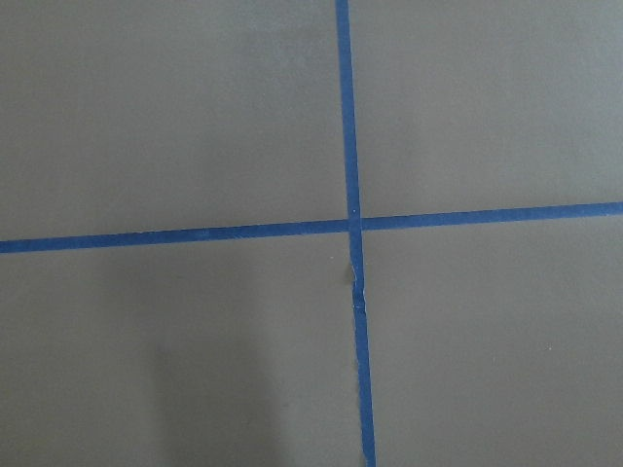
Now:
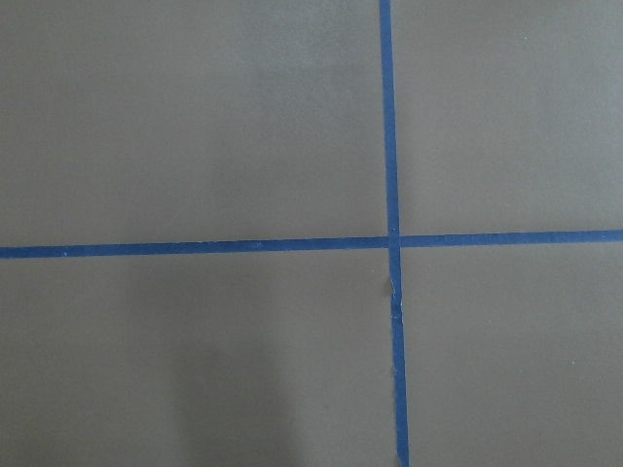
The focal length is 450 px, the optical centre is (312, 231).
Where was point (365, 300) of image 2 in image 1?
[325, 289]
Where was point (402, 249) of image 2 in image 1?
[364, 232]
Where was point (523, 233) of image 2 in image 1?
[495, 210]
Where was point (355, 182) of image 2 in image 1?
[311, 160]
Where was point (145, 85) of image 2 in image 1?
[72, 57]
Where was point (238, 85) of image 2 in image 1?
[177, 54]
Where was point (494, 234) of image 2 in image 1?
[465, 213]
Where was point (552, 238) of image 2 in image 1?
[527, 215]
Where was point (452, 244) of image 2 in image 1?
[418, 225]
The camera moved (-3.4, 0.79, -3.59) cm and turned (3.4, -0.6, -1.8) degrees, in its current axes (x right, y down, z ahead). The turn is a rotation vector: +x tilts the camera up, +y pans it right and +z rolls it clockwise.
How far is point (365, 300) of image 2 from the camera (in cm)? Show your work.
Match in image 1: (325, 289)
Lens distortion: small
Without the rotation = (325, 289) rotated by (-3.4, 0.6, 1.8) degrees = (328, 317)
Parallax in x = 328 - 365 = -37 px
Pixels from centre = 328 - 312 = 16 px
Depth = (focal length * move right - pixels from centre * move ahead) / parallax = (450 * (-3.4) - 16 * (-3.59)) / (-37) = (-1530 - (-57.44)) / (-37) = -1472.56 / (-37) = 39.8 cm
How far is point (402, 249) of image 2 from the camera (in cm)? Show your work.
Match in image 1: (364, 232)
Lens distortion: small
Without the rotation = (364, 232) rotated by (-3.4, 0.6, 1.8) degrees = (368, 260)
Parallax in x = 368 - 402 = -34 px
Pixels from centre = 368 - 312 = 56 px
Depth = (focal length * move right - pixels from centre * move ahead) / parallax = (450 * (-3.4) - 56 * (-3.59)) / (-34) = (-1530 - (-201.04)) / (-34) = -1328.96 / (-34) = 39.1 cm
